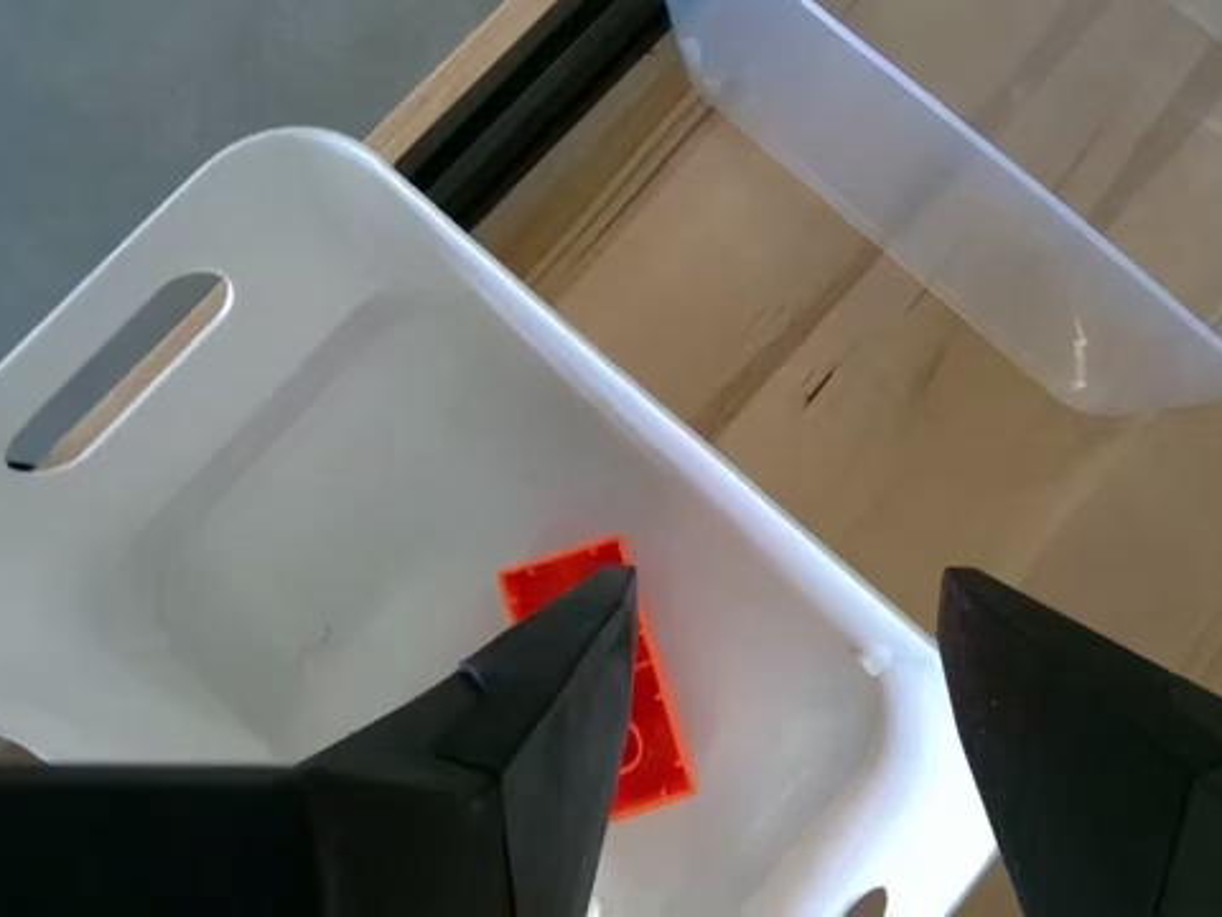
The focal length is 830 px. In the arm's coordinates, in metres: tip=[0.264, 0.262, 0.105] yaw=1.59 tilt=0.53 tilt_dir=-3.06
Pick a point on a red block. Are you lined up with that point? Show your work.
Red block: at (655, 773)
Spot straight below the gripper: (780, 613)
Gap right in the image ≈ -0.032 m
Gap up in the image ≈ -0.039 m
Image right, in the arm's axes = (cos(yaw), sin(yaw)) = (cos(1.59), sin(1.59)) = (-0.019, 1.000)
Image up, in the arm's axes = (-sin(yaw), cos(yaw)) = (-1.000, -0.019)
Move = gap right · image right + gap up · image up = -0.032 · (-0.019, 1.000) + (-0.039) · (-1.000, -0.019) = (0.040, -0.031) m
New position = tip + move = (0.264, 0.262) + (0.040, -0.031) = (0.304, 0.231) m
Distance to move = √(0.040² + (-0.031)²) = 0.051 m
Lined up (within 0.02 m)? 0.051 ≥ 0.02, so no
